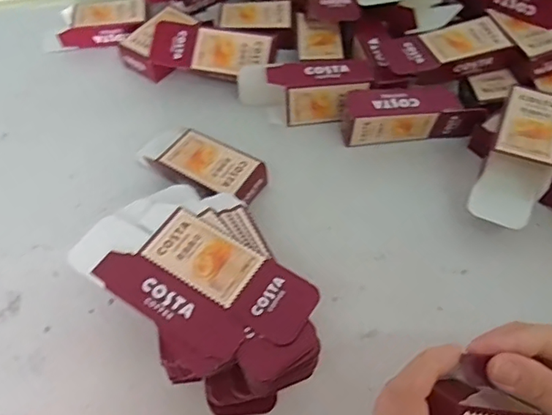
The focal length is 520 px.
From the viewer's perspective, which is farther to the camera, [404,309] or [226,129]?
[226,129]

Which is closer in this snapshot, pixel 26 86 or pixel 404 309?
pixel 404 309

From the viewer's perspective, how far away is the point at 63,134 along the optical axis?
1.909 ft

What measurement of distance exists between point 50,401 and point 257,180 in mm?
260

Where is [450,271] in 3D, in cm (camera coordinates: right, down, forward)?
(16.2, 6.0, 48.2)

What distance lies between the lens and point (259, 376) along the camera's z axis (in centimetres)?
36.2

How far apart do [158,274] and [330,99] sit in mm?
277

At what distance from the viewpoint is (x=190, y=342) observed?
1.217 feet

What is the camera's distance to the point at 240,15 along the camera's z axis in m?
0.656

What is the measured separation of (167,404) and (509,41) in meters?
0.496

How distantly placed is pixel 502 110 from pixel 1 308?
1.695 feet

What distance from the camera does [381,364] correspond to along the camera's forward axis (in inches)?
16.86

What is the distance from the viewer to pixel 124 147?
0.567 m

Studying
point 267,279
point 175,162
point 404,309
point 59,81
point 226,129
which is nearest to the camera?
point 267,279

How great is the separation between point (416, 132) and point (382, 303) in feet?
0.668

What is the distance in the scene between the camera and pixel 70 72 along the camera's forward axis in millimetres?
640

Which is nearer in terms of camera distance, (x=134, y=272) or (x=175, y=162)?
(x=134, y=272)

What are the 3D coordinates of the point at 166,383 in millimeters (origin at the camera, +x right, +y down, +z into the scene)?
(-88, 142, 422)

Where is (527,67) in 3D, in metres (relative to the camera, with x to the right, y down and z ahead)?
(0.270, -0.150, 0.550)

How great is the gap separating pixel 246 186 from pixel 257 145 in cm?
7.9

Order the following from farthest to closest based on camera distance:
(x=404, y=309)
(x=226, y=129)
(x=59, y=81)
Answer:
1. (x=59, y=81)
2. (x=226, y=129)
3. (x=404, y=309)

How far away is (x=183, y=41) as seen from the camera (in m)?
0.604

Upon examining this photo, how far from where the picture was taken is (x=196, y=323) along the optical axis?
1.240ft
